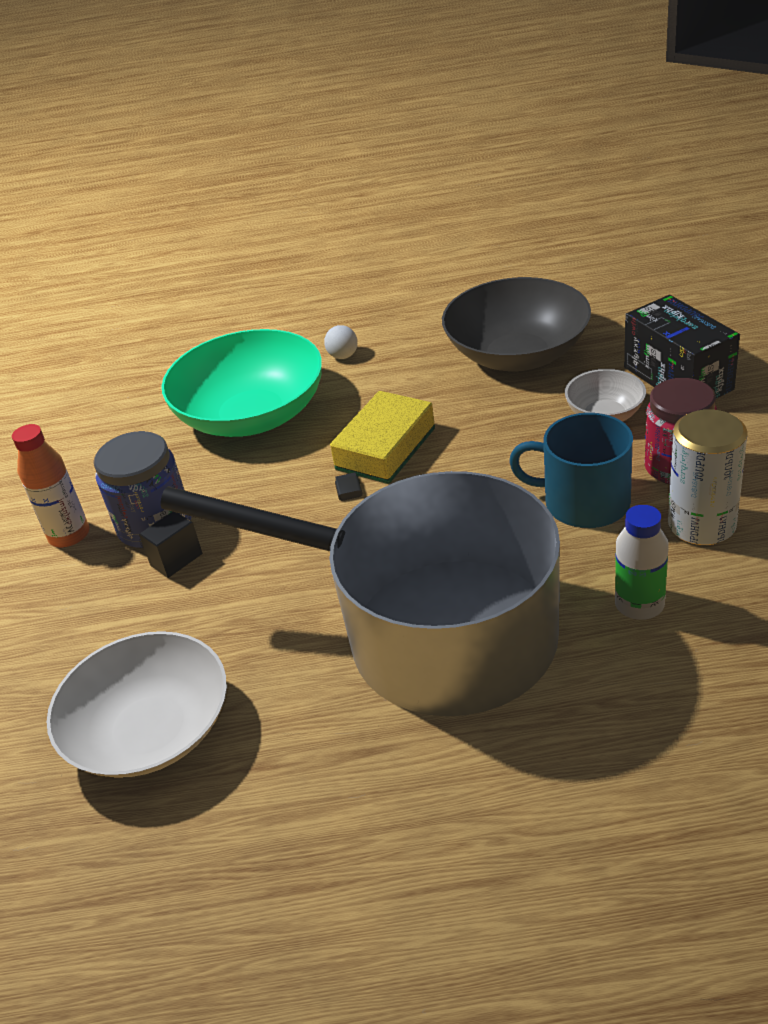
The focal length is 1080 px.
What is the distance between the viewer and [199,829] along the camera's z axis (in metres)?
0.887

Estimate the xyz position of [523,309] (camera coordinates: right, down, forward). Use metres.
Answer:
(0.180, -0.262, 1.398)

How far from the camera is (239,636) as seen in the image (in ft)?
3.435

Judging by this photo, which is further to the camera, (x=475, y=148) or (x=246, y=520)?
(x=475, y=148)

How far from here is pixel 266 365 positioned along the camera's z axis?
1378mm

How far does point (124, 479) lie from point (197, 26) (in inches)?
74.75

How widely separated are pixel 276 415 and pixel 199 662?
0.353m

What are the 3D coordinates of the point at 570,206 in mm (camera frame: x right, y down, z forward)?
(284, -465, 1648)

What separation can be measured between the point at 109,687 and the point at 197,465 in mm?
344

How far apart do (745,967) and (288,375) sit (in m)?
0.867

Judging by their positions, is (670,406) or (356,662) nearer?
(356,662)

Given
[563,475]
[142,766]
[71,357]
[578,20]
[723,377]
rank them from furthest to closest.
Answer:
[578,20]
[71,357]
[723,377]
[563,475]
[142,766]

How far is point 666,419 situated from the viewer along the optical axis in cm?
108.3

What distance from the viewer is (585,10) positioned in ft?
7.674

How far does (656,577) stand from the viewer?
0.967m

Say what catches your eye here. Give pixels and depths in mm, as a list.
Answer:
- plug [348,486]: 1185 mm
- bottle [641,564]: 954 mm

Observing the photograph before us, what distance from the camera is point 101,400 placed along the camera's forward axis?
1.398 m

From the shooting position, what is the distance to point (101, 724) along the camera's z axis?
97.8 cm
